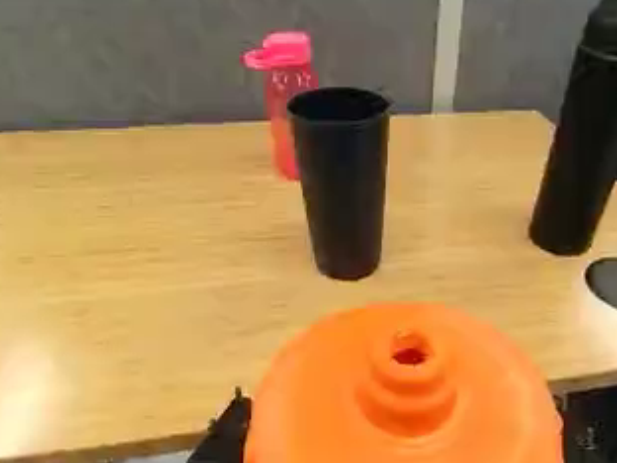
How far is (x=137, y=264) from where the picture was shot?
0.541 metres

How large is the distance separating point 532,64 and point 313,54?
0.395 m

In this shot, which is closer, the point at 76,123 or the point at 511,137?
the point at 511,137

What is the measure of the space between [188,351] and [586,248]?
426mm

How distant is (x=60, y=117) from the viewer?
883mm

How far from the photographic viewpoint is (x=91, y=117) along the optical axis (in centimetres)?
88.5

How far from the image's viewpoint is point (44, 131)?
879mm

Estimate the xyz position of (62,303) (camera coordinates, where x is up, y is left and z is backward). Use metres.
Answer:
(-0.072, 0.230, -0.495)

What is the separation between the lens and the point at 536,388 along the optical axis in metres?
0.090

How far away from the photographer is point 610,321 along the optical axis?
0.403 m

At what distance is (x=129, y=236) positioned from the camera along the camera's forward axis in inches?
23.16

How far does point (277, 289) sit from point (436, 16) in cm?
57.4

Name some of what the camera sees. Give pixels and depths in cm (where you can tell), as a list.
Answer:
- black cup [341,179]: 41.5 cm
- desk [46,277]: 53.2 cm
- pink bottle [279,105]

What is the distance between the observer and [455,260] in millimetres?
500

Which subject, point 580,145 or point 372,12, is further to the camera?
point 372,12

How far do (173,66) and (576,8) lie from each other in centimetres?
68.2

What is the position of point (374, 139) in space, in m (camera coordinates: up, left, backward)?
(0.076, -0.056, -0.402)

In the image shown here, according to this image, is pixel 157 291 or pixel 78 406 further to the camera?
pixel 157 291
